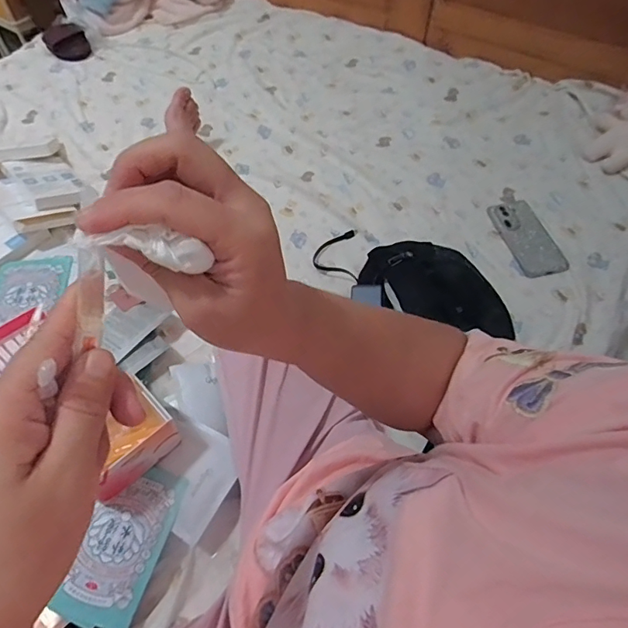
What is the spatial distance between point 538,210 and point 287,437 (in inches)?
26.23

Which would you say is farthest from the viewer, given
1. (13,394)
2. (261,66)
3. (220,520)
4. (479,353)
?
(261,66)

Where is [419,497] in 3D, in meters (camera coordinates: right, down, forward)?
(0.062, 0.108, 0.272)

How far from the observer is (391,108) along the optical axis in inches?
42.26

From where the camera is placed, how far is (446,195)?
35.07 inches

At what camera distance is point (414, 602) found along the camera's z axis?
0.766 ft

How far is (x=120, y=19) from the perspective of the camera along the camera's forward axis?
3.987 feet

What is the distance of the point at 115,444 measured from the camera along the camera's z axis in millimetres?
556

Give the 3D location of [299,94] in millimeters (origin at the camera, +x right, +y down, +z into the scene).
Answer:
(-35, -529, 1106)

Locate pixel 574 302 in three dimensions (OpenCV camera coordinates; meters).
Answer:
(0.431, -0.019, 0.761)

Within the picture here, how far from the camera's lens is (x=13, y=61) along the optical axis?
1.18 meters

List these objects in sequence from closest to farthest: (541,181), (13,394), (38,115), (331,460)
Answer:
(13,394) < (331,460) < (541,181) < (38,115)

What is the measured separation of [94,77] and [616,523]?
1.33m

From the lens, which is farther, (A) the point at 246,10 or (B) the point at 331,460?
(A) the point at 246,10

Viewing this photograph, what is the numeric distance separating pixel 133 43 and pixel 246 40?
0.29 m

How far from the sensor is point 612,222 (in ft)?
2.88

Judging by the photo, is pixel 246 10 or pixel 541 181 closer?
pixel 541 181

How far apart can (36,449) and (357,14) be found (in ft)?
4.81

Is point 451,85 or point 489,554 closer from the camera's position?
point 489,554

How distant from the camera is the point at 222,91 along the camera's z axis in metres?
1.14

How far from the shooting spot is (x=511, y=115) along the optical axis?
104.4 centimetres

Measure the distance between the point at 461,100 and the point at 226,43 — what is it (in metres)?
0.64

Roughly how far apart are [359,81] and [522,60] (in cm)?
46.9
